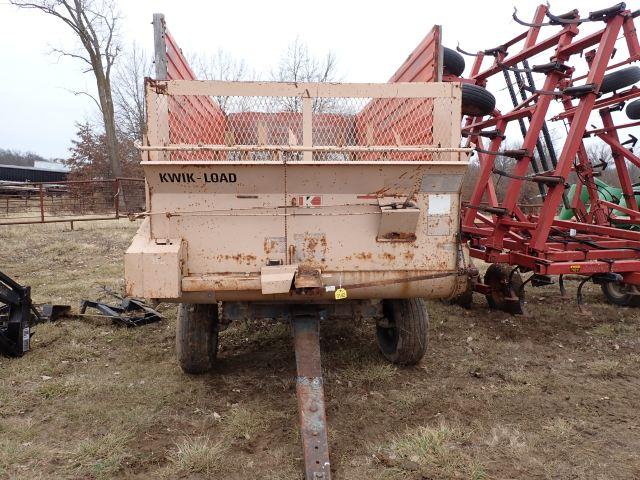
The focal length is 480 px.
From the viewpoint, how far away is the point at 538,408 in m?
3.33

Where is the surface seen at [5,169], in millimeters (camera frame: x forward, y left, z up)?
(51469, 33701, 7555)

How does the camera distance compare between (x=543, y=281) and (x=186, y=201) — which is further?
(x=543, y=281)

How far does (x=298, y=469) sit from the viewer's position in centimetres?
261

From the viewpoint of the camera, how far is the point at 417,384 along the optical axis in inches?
147

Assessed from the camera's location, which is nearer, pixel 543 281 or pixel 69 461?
pixel 69 461

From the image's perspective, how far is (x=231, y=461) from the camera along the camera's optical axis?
2682 millimetres

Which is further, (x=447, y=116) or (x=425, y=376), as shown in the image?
(x=425, y=376)

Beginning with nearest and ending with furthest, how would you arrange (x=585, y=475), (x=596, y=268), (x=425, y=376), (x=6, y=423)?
(x=585, y=475), (x=6, y=423), (x=425, y=376), (x=596, y=268)

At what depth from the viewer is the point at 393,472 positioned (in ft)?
8.40

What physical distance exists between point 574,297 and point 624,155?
205 cm

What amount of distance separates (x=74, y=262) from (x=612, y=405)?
903 centimetres

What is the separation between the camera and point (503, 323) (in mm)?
5344

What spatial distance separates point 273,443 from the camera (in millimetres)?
2895

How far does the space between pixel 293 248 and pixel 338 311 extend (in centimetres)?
74

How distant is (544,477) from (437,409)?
890 millimetres

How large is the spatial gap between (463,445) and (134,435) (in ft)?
6.51

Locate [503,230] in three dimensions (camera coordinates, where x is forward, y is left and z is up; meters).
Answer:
(5.32, -2.03, 0.11)

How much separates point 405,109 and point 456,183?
79cm

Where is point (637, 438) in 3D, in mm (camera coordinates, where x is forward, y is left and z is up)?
(2920, -1930, -1207)

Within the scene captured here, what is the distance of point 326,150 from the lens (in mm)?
3033

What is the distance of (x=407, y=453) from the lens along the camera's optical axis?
107 inches

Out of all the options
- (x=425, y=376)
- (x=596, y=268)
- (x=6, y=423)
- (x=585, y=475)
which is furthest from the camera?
(x=596, y=268)
